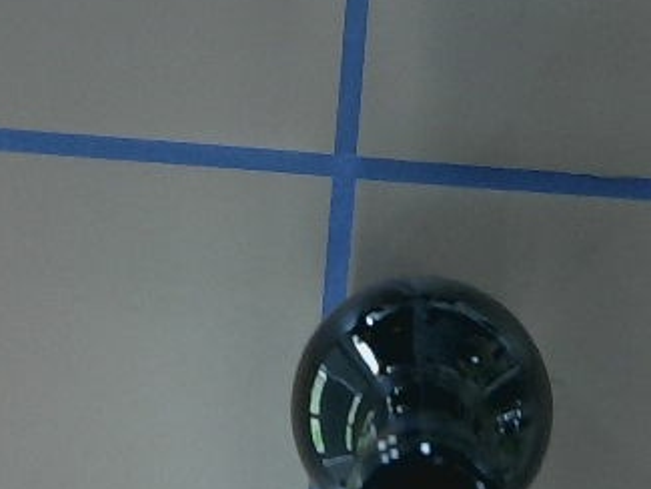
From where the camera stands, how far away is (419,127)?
402 millimetres

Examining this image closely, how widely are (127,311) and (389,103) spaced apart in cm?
14.6

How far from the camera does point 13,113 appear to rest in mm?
418

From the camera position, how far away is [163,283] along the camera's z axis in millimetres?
411

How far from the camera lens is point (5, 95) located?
0.418m

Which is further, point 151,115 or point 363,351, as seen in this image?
point 151,115

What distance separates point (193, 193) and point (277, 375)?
0.287 ft

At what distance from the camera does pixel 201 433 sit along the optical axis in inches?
16.09

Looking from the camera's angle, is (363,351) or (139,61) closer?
(363,351)

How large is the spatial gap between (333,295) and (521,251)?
0.084 meters

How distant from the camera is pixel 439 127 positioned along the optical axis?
1.315ft

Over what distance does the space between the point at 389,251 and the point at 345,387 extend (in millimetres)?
166

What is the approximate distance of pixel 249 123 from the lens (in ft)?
1.340

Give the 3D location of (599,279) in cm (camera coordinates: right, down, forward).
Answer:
(11.9, 1.5, 39.3)

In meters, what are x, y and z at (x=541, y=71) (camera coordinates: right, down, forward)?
(0.094, -0.075, 0.397)

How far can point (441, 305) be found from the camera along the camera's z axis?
247 millimetres

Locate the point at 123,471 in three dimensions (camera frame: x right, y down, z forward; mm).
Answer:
(-88, 99, 411)

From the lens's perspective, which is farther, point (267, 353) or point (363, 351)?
point (267, 353)

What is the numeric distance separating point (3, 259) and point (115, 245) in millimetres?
50

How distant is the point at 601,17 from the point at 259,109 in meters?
0.154

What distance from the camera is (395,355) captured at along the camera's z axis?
237 mm
